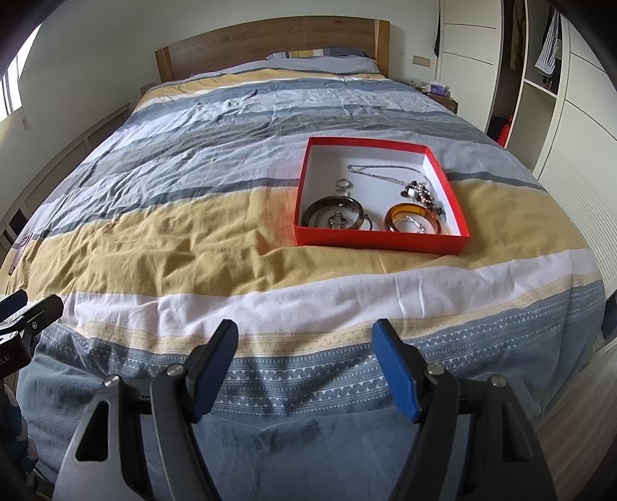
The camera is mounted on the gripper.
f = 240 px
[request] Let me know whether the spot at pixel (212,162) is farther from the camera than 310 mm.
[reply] yes
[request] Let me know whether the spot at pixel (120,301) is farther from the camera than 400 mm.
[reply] no
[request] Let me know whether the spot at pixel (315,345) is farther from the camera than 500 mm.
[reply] no
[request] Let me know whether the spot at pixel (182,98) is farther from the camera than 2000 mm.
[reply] no
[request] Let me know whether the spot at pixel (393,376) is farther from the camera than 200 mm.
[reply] no
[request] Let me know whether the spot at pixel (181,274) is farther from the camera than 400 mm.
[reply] no
